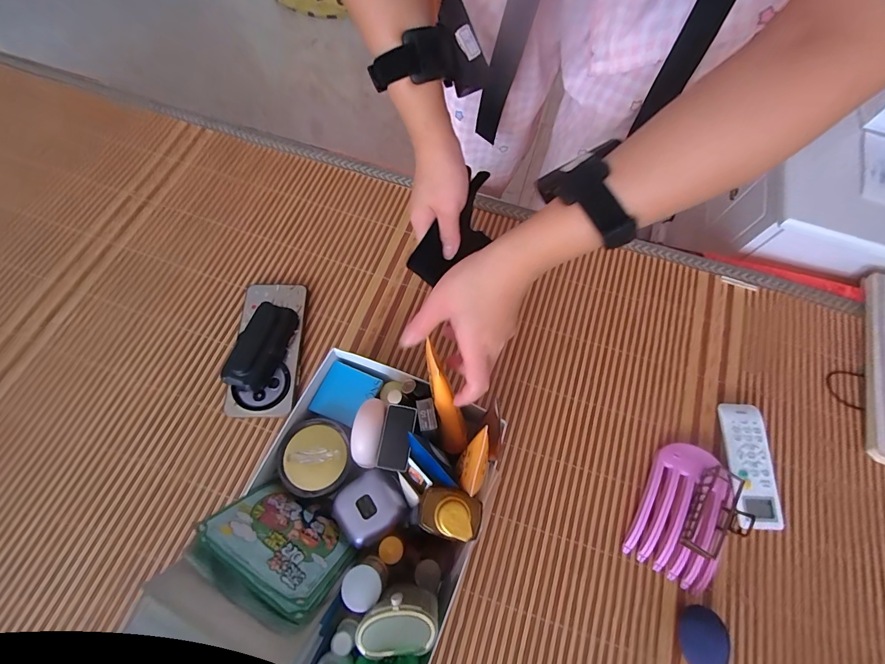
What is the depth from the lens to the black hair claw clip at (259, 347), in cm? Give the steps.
Edges: (281, 306), (240, 389)
Actual span parallel to the image plane ≈ 11.2 cm
Span in the image = √((281 - 240)² + (389 - 306)²) = 93 px
Focal length ≈ 380 px
Distance = focal length · actual span / span in the image = 380 · 11.2 / 93 = 45.8 cm
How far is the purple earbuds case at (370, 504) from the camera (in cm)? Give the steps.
Edges: (340, 529), (398, 485)
Actual span parallel to the image plane ≈ 7.0 cm
Span in the image = √((398 - 340)² + (529 - 485)²) = 73 px
Distance = focal length · actual span / span in the image = 380 · 7.0 / 73 = 36.4 cm
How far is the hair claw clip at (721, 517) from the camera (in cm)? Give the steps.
Edges: (739, 476), (699, 555)
Actual span parallel to the image plane ≈ 9.1 cm
Span in the image = √((739 - 699)² + (555 - 476)²) = 89 px
Distance = focal length · actual span / span in the image = 380 · 9.1 / 89 = 38.9 cm
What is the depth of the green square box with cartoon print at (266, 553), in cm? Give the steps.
Edges: (208, 516), (323, 601)
Actual span parallel to the image plane ≈ 12.6 cm
Span in the image = √((323 - 208)² + (601 - 516)²) = 143 px
Distance = focal length · actual span / span in the image = 380 · 12.6 / 143 = 33.5 cm
